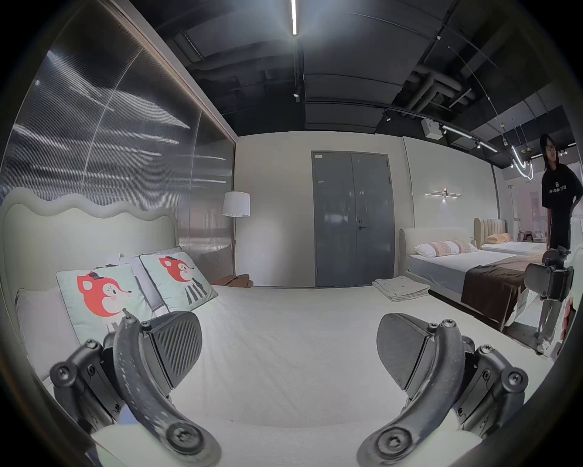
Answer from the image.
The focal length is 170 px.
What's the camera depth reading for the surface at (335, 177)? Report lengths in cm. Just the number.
276
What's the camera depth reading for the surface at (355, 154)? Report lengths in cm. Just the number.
273
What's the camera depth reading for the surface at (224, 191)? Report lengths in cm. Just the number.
254
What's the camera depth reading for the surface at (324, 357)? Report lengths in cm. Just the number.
49
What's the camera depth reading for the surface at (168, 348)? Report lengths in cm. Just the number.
6
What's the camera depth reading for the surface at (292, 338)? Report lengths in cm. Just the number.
61
